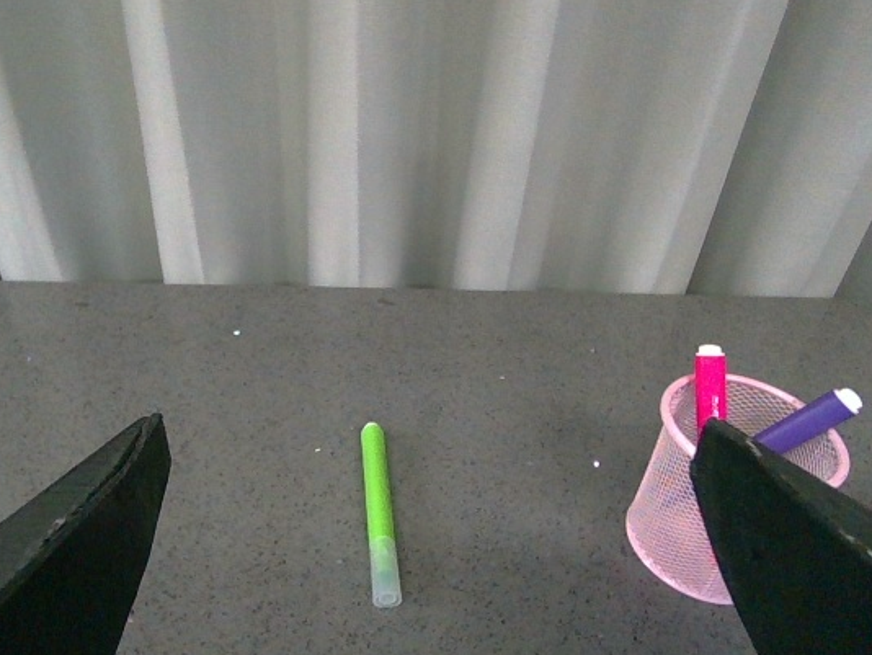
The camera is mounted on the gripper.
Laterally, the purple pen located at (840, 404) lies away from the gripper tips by 22.3 cm right.
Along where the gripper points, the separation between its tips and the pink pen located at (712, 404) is 17.7 cm.
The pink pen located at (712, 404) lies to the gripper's right.
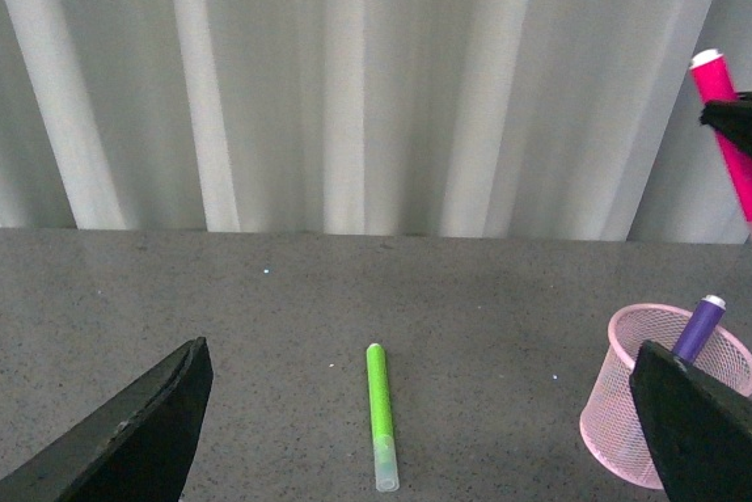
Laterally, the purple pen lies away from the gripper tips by 22.2 cm right.
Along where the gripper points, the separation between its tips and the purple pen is 20.7 cm.
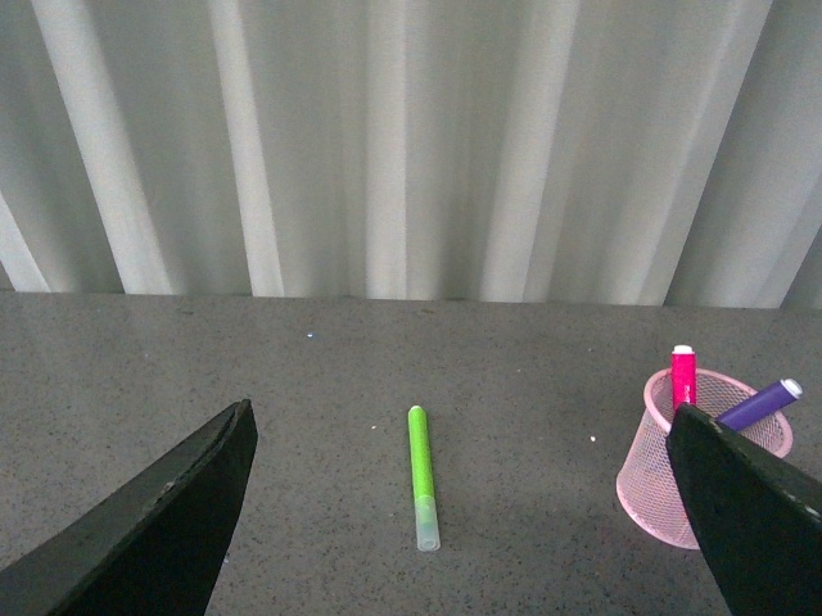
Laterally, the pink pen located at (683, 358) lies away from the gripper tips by 16.5 cm right.
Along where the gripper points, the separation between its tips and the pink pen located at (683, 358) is 18.8 cm.
